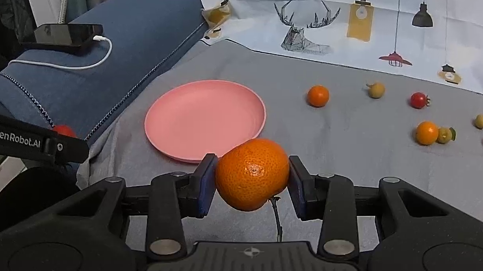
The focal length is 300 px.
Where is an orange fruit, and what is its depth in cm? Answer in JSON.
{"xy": [252, 172], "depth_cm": 11.8}
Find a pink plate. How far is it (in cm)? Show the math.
Pixel: (197, 119)
Edge pixels: (146, 134), (264, 104)
Apparent size = sqrt((264 - 146)^2 + (134 - 104)^2) = 122 px
Real size ≈ 20.0 cm
Distance = focal length * real size / apparent size = 300 * 20.0 / 122 = 49.2 cm
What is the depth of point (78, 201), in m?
0.07
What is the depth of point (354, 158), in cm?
41.9
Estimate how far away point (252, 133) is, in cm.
46.0
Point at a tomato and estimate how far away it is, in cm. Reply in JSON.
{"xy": [418, 100], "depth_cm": 49.1}
